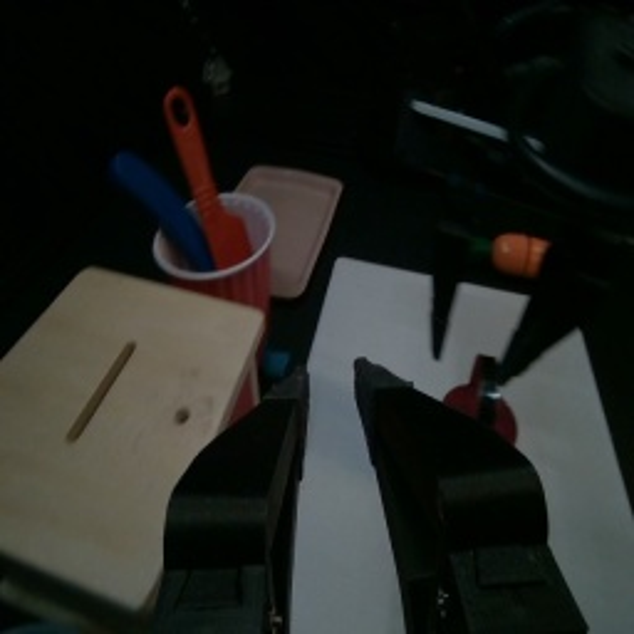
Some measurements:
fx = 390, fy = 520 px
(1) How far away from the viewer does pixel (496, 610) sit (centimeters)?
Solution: 6 centimeters
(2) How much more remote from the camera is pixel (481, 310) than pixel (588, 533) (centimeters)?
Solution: 13 centimeters
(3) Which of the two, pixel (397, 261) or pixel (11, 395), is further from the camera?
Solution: Pixel (397, 261)
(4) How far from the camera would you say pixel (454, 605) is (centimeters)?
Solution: 7 centimeters
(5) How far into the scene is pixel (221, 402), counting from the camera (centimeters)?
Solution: 22 centimeters
